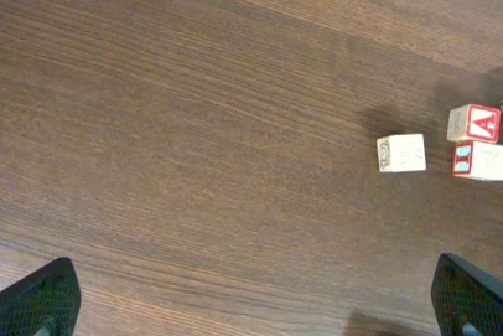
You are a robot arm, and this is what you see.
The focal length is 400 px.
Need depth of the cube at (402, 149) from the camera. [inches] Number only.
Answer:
13.4
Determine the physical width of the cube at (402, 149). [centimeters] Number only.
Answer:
3.8
